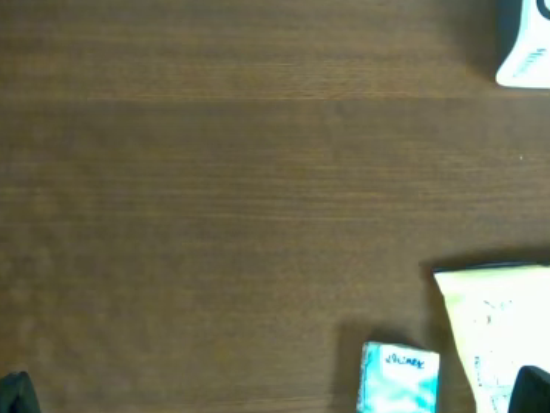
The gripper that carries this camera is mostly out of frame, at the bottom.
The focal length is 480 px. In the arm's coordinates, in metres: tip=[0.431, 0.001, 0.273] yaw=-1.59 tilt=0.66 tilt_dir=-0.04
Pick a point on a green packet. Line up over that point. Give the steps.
Green packet: at (396, 409)
Spot straight below the gripper: (271, 344)
Offset right in the picture ≈ 0.089 m
Offset up in the picture ≈ -0.043 m
Picture right, in the arm's axes = (cos(yaw), sin(yaw)) = (cos(-1.59), sin(-1.59)) = (-0.019, -1.000)
Picture up, in the arm's axes = (-sin(yaw), cos(yaw)) = (1.000, -0.019)
Move = offset right × picture right + offset up × picture up = 0.089 × (-0.019, -1.000) + (-0.043) × (1.000, -0.019) = (-0.045, -0.088) m
Target = tip + move = (0.431, 0.001) + (-0.045, -0.088) = (0.386, -0.087) m
Length of the move = √((-0.045)² + (-0.088)²) = 0.099 m
Already lined up (within 0.02 m)? 0.099 ≥ 0.02, so no
